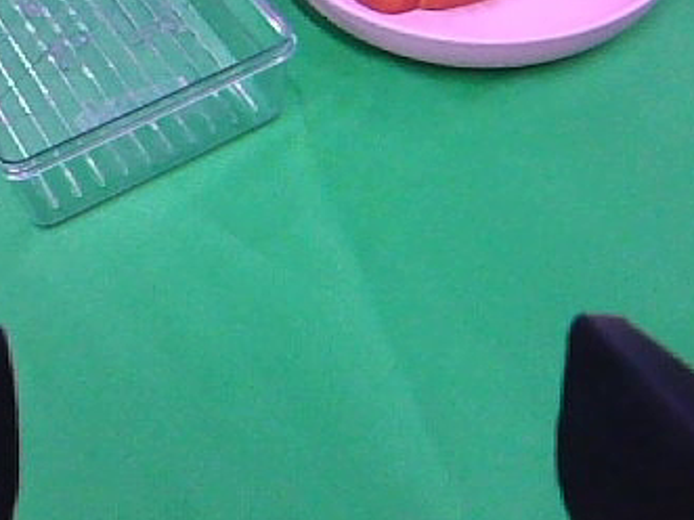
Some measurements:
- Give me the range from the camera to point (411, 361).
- Approximately 40.4 cm.
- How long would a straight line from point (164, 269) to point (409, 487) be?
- Approximately 12.9 cm.
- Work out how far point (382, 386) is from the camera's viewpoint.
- Approximately 39.8 cm.
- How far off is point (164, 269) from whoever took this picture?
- Approximately 42.2 cm.
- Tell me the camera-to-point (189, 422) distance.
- Approximately 38.7 cm.
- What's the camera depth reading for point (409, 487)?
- Approximately 37.8 cm.
